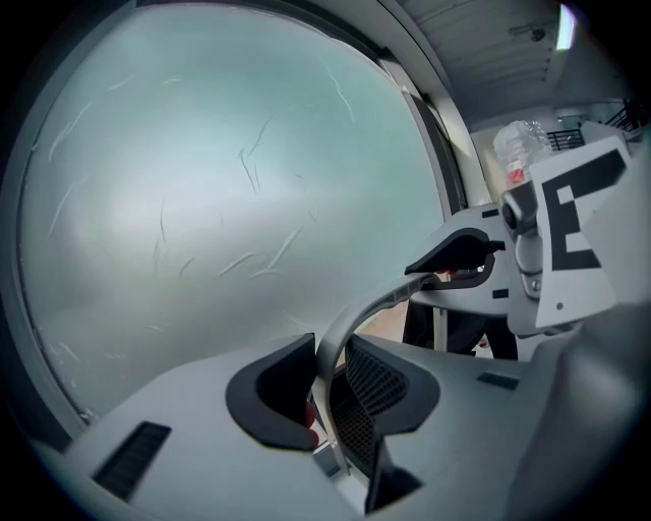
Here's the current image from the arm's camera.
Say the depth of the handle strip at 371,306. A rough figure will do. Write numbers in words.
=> four inches
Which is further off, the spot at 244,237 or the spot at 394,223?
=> the spot at 394,223
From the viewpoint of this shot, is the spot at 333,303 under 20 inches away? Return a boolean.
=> true
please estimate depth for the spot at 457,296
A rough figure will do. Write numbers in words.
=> four inches
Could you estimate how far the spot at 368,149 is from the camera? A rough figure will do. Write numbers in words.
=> fifteen inches
